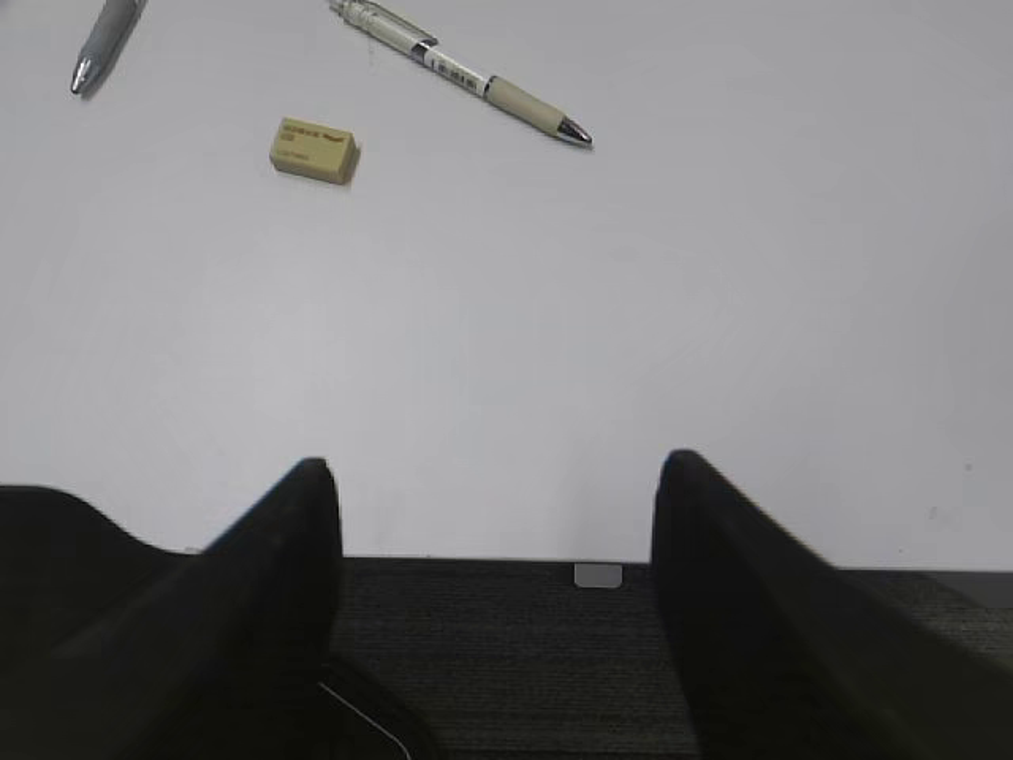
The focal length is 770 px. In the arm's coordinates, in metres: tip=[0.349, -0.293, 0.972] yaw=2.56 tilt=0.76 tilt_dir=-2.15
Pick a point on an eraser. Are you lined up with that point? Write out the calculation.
Eraser: pixel (314, 151)
Spot straight below the gripper: (492, 606)
Error right in the picture ≈ -0.079 m
Error up in the picture ≈ 0.179 m
Picture right, in the arm's axes = (cos(yaw), sin(yaw)) = (cos(2.56), sin(2.56)) = (-0.836, 0.549)
Picture up, in the arm's axes = (-sin(yaw), cos(yaw)) = (-0.549, -0.836)
Move = error right · picture right + error up · picture up = -0.079 · (-0.836, 0.549) + 0.179 · (-0.549, -0.836) = (-0.032, -0.193) m
Goal = tip + move = (0.349, -0.293) + (-0.032, -0.193) = (0.317, -0.486) m
Distance to move = √((-0.032)² + (-0.193)²) = 0.196 m
Lined up (within 0.02 m)? 0.196 ≥ 0.02, so no
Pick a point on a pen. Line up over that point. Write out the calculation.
Pen: pixel (459, 75)
Spot straight below the gripper: (492, 606)
Error right in the picture ≈ -0.016 m
Error up in the picture ≈ 0.223 m
Picture right, in the arm's axes = (cos(yaw), sin(yaw)) = (cos(2.56), sin(2.56)) = (-0.836, 0.549)
Picture up, in the arm's axes = (-sin(yaw), cos(yaw)) = (-0.549, -0.836)
Move = error right · picture right + error up · picture up = -0.016 · (-0.836, 0.549) + 0.223 · (-0.549, -0.836) = (-0.109, -0.195) m
Goal = tip + move = (0.349, -0.293) + (-0.109, -0.195) = (0.240, -0.488) m
Distance to move = √((-0.109)² + (-0.195)²) = 0.223 m
Lined up already (within 0.02 m)? 0.223 ≥ 0.02, so no
